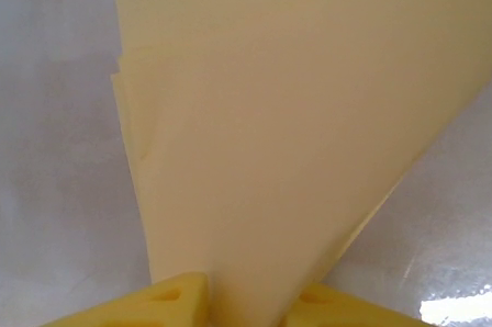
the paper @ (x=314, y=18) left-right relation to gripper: right
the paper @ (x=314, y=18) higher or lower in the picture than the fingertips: higher
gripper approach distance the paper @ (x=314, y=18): 2.1 centimeters
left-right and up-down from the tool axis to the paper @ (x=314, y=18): 1.5 centimeters right / 5.5 centimeters up
